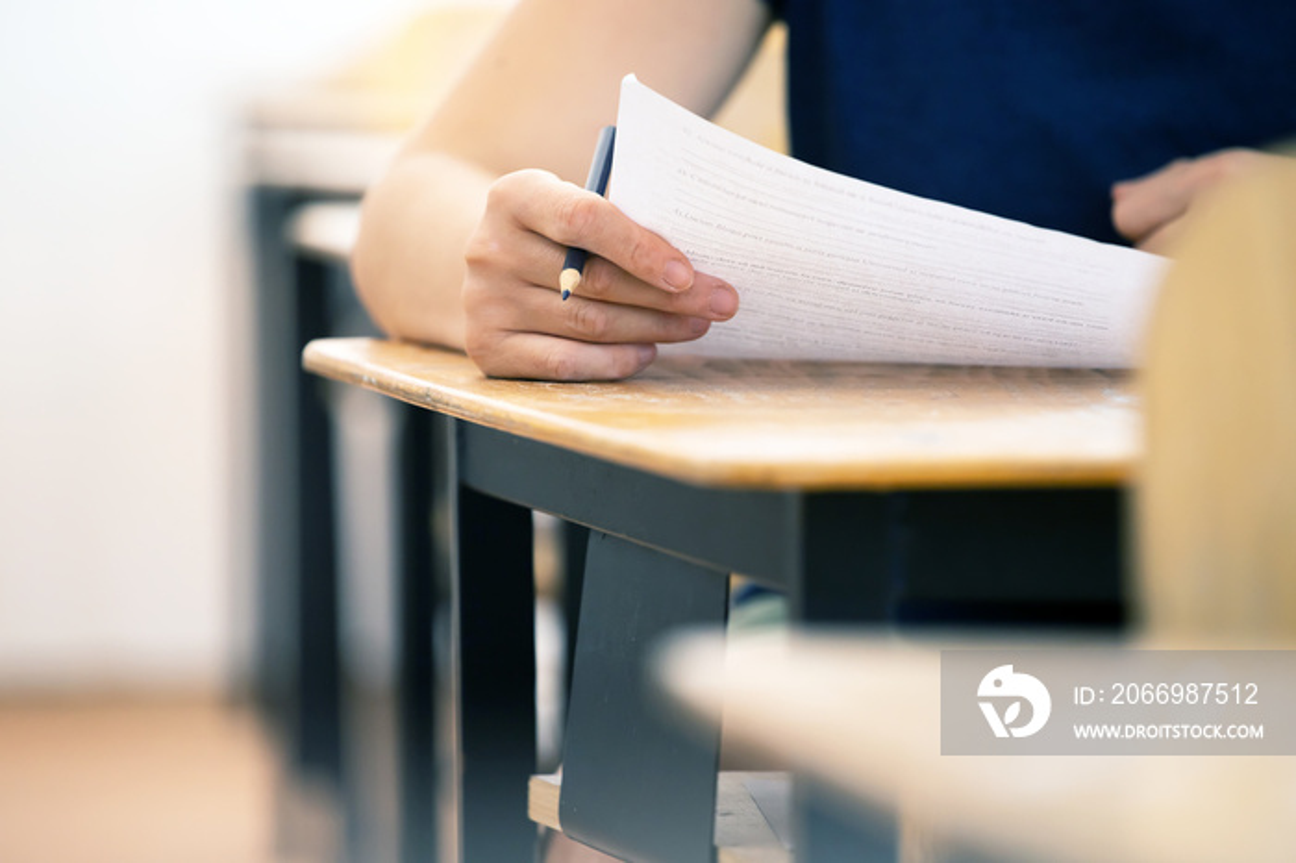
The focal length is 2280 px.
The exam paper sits 0.914 m from the camera.
